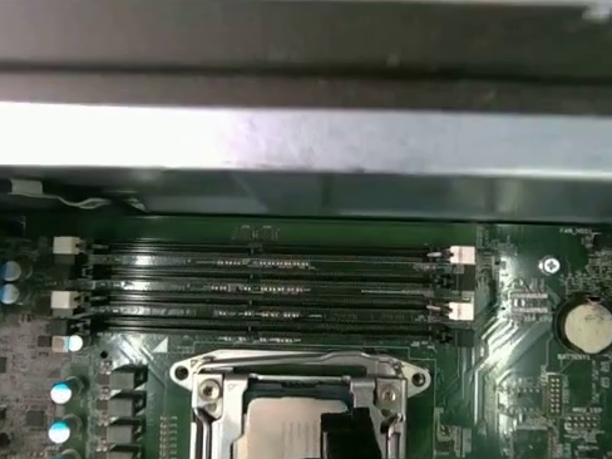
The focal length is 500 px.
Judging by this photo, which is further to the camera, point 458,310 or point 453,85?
point 458,310

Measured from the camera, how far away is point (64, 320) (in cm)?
18.3

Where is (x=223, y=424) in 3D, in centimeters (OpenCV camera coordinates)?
(-3.1, 7.5, 19.0)

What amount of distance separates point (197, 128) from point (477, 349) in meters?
0.17

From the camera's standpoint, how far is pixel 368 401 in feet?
0.61

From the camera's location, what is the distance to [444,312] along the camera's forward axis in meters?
0.19

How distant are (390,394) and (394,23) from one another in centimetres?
16.5

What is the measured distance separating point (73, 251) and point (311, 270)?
8.9 cm

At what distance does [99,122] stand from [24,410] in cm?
19.1

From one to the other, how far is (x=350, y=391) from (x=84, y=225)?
0.408 ft

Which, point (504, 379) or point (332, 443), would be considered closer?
point (332, 443)

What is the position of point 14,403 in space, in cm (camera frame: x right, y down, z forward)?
(-11.7, 7.0, 19.9)

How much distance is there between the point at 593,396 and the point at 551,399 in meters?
0.02

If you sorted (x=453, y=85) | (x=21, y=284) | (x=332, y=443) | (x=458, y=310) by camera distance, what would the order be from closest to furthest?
(x=453, y=85)
(x=332, y=443)
(x=458, y=310)
(x=21, y=284)

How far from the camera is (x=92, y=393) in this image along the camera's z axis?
7.79 inches

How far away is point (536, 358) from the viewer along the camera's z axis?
0.638ft

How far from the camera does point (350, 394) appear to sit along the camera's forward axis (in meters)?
0.19

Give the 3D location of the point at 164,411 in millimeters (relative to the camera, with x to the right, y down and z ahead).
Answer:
(-56, 72, 197)

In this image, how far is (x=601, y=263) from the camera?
7.73 inches

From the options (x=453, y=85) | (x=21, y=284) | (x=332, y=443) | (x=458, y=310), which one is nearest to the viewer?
(x=453, y=85)

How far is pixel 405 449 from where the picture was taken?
0.634 feet

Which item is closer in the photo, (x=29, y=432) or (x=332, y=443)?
(x=332, y=443)

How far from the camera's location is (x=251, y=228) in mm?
199
